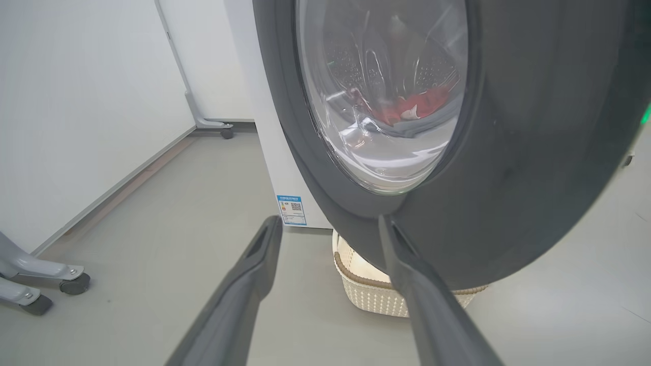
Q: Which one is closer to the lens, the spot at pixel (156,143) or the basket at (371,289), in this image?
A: the basket at (371,289)
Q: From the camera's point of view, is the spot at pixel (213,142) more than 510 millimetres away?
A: yes
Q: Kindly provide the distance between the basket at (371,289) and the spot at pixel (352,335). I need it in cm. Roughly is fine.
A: 14 centimetres
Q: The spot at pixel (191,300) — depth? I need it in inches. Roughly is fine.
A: 23 inches
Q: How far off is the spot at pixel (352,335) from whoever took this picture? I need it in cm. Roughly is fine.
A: 50 centimetres
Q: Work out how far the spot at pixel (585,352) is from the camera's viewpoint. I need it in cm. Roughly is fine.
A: 44 centimetres
